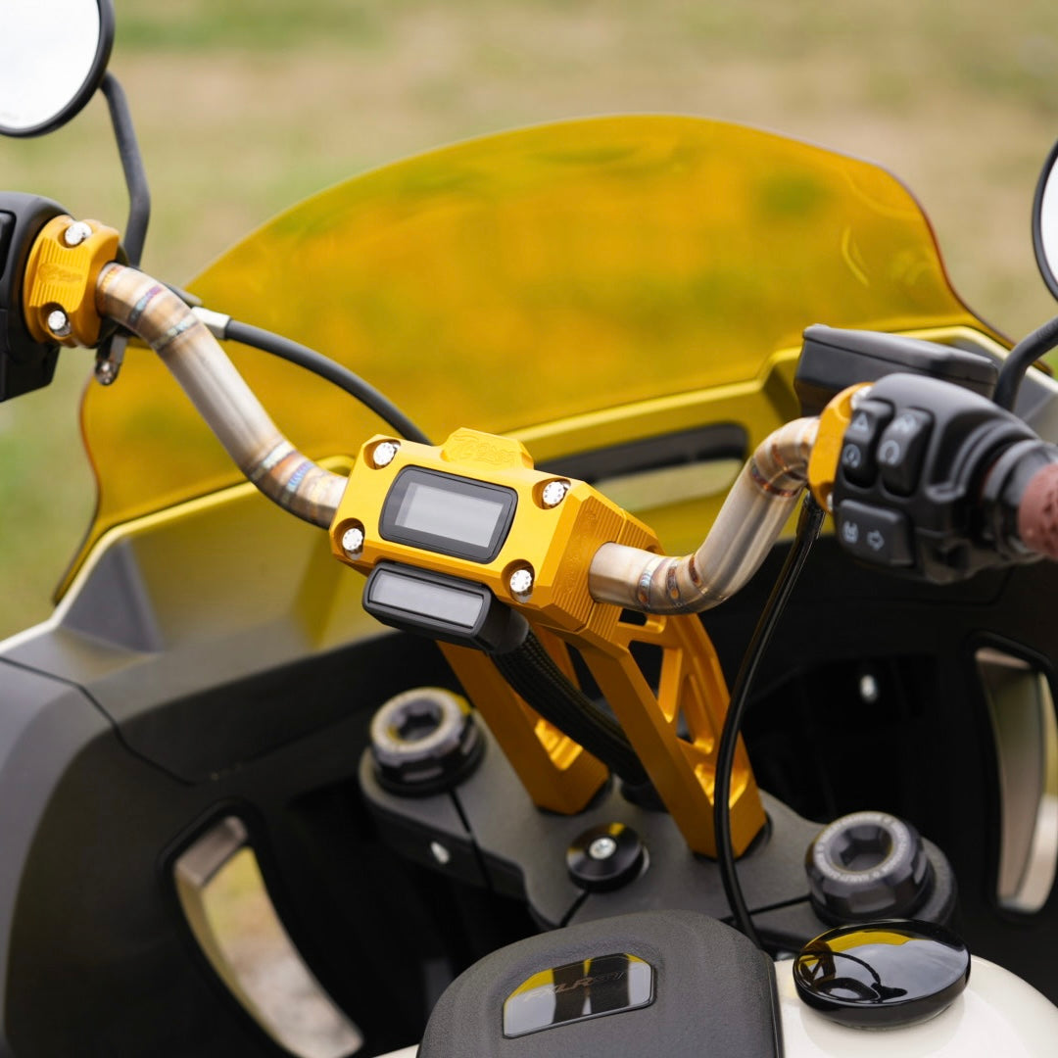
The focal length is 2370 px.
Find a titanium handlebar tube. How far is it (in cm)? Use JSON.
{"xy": [324, 487], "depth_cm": 114.0}
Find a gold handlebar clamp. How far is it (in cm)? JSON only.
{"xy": [562, 626], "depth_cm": 109.4}
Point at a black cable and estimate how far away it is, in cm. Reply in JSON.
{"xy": [742, 699], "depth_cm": 117.1}
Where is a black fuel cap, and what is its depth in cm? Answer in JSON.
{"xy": [883, 973], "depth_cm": 107.0}
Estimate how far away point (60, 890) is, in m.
1.314
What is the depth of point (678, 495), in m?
1.432
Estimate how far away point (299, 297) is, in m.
1.362
